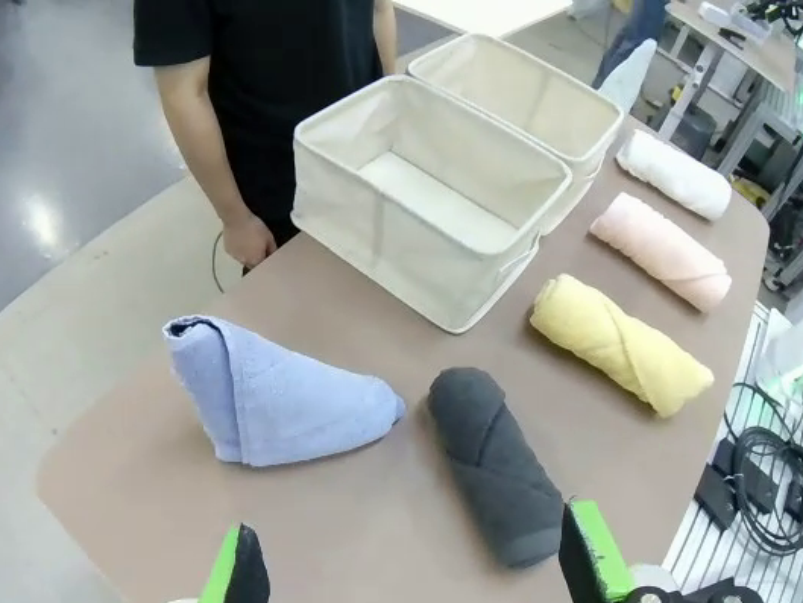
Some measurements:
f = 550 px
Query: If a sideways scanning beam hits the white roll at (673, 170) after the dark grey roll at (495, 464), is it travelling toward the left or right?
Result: right
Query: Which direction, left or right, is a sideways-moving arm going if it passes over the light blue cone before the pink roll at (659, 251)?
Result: right
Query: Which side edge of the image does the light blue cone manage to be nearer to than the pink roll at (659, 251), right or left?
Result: left
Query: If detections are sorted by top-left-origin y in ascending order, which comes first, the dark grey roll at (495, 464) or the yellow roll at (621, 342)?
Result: the yellow roll
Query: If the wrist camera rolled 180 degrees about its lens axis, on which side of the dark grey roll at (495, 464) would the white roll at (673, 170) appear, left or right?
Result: left
